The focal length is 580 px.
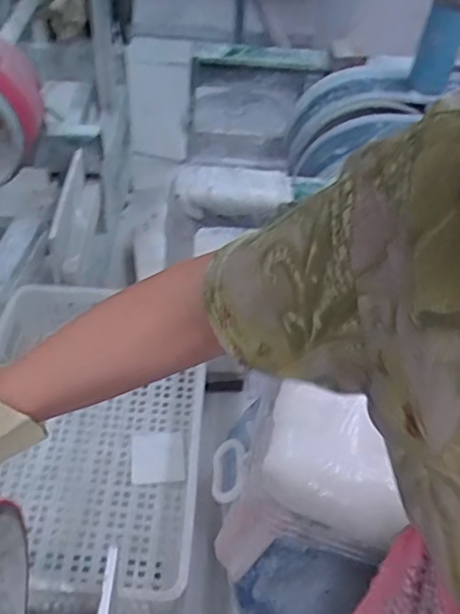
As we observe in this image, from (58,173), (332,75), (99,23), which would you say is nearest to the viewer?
(332,75)

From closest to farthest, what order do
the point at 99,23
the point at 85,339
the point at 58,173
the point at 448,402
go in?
the point at 448,402, the point at 85,339, the point at 58,173, the point at 99,23

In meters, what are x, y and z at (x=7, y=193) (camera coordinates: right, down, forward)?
(-0.582, -0.297, 1.483)

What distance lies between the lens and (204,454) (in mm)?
1115

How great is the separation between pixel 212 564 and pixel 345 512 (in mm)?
603

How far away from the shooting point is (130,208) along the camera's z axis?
198.7cm

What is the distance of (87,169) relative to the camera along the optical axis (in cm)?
137.4

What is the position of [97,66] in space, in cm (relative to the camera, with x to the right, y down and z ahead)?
(-39.1, -70.9, 169.2)

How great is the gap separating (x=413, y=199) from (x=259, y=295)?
0.376ft

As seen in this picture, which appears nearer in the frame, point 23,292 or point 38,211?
point 23,292

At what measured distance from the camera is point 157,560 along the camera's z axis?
992mm

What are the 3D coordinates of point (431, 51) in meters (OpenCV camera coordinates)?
(0.340, -0.433, 0.999)

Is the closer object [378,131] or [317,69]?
[378,131]

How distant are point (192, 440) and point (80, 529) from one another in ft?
0.827

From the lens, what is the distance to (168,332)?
39.2cm

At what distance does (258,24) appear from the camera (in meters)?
2.367

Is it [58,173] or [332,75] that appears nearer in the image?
[332,75]

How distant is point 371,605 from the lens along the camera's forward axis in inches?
21.32

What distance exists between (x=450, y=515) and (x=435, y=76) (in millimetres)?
954

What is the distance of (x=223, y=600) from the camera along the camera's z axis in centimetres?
114.7

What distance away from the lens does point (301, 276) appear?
0.967 ft

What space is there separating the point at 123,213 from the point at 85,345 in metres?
1.607

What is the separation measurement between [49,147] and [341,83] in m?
0.674
